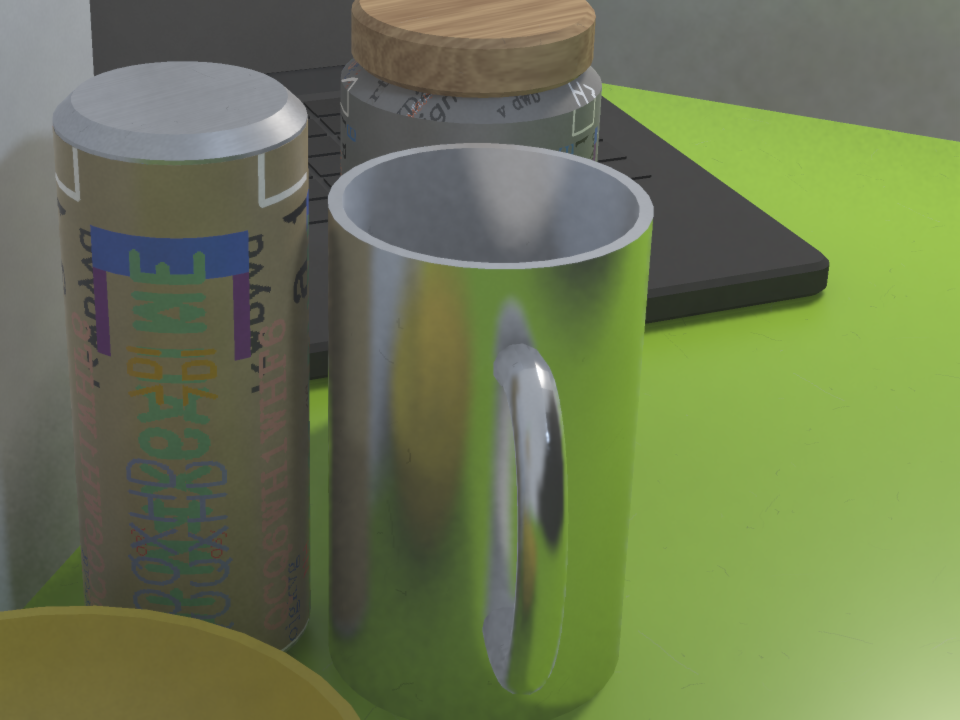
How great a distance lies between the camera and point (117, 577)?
0.45m

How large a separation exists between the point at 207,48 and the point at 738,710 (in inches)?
15.86

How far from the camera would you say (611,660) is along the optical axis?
467 millimetres

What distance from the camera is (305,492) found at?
0.46m

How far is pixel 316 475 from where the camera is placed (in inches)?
21.55

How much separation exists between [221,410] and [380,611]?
5.8cm

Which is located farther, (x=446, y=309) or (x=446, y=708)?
(x=446, y=708)

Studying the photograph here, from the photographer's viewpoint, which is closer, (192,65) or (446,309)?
(446,309)

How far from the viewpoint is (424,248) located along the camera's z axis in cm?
46.5

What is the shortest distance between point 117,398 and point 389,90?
0.12 metres

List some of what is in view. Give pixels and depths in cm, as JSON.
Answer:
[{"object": "can", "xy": [189, 342], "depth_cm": 41.8}]

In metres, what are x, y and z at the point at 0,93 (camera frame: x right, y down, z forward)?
(-0.104, -0.058, 0.435)

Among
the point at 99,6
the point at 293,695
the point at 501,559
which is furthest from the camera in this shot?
the point at 99,6

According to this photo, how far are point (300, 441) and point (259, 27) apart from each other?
36.3cm

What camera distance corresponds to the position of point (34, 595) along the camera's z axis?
491 millimetres

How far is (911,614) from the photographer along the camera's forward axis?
19.56 inches

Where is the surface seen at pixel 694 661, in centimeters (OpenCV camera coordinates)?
(5.1, 7.1, 47.6)

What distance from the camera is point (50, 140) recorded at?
0.46 metres
